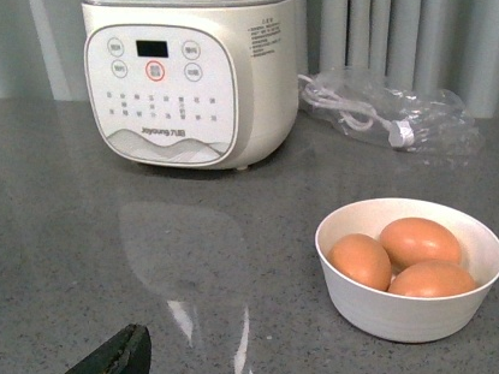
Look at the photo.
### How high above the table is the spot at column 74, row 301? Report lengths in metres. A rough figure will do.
Roughly 0.00 m.

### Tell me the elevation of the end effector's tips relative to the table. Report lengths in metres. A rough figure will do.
Roughly 0.14 m.

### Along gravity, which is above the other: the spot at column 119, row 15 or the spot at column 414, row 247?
The spot at column 119, row 15.

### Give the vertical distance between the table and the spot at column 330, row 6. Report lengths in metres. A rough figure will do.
Roughly 0.15 m.

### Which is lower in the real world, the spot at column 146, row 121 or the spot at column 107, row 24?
The spot at column 146, row 121.

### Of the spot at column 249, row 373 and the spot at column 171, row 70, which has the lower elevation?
The spot at column 249, row 373.

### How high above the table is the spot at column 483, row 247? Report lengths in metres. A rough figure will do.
Roughly 0.04 m.

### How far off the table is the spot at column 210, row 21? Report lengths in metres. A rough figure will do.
Roughly 0.16 m.

